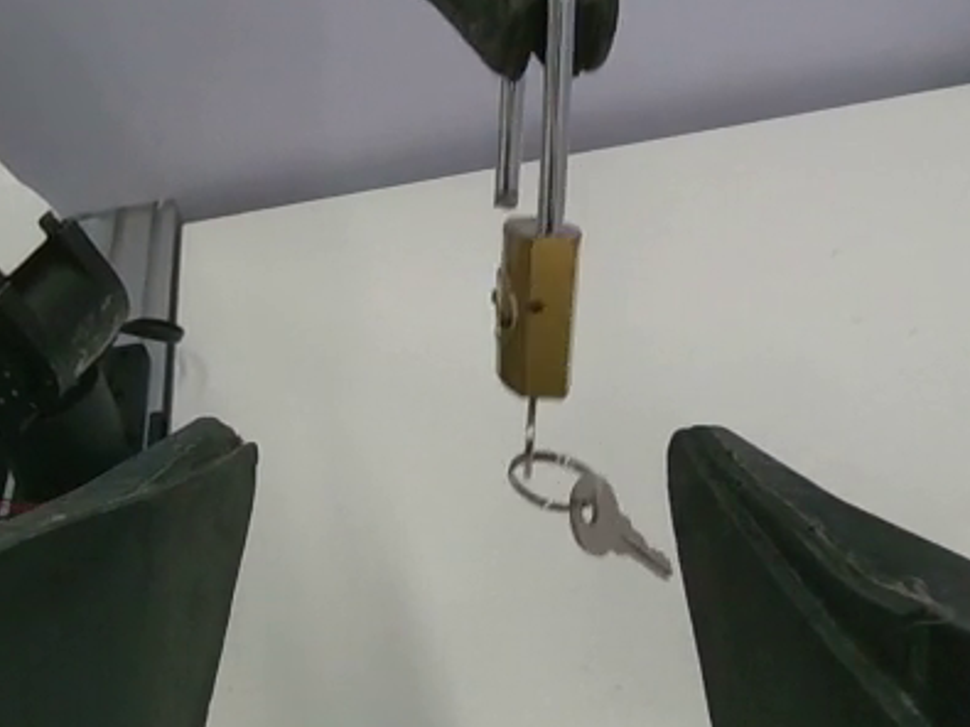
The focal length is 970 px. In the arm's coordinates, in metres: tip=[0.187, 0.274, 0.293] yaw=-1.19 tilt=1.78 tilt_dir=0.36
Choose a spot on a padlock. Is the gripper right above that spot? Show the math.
Padlock: at (541, 308)
Spot straight below the gripper: below the picture
Gap right in the picture: about 0.014 m
Gap up in the picture: about 0.014 m
Picture right, in the arm's axes = (cos(yaw), sin(yaw)) = (cos(-1.19), sin(-1.19)) = (0.372, -0.928)
Picture up, in the arm's axes = (-sin(yaw), cos(yaw)) = (0.928, 0.372)
Move = gap right * picture right + gap up * picture up = 0.014 * (0.372, -0.928) + 0.014 * (0.928, 0.372) = (0.018, -0.008) m
Target = tip + move = (0.187, 0.274) + (0.018, -0.008) = (0.205, 0.266) m
Length of the move = sqrt(0.018^2 + (-0.008)^2) = 0.01970 m
Lined up (within 0.02 m)? 0.01970 < 0.02, so yes
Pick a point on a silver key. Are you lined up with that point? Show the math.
Silver key: at (620, 529)
Spot straight below the gripper: below the picture
Gap right in the picture: about 0.054 m
Gap up in the picture: about 0.218 m
Picture right, in the arm's axes = (cos(yaw), sin(yaw)) = (cos(-1.19), sin(-1.19)) = (0.372, -0.928)
Picture up, in the arm's axes = (-sin(yaw), cos(yaw)) = (0.928, 0.372)
Move = gap right * picture right + gap up * picture up = 0.054 * (0.372, -0.928) + 0.218 * (0.928, 0.372) = (0.222, 0.031) m
Target = tip + move = (0.187, 0.274) + (0.222, 0.031) = (0.409, 0.305) m
Length of the move = sqrt(0.222^2 + 0.031^2) = 0.224 m
Lined up (within 0.02 m)? 0.224 >= 0.02, so no
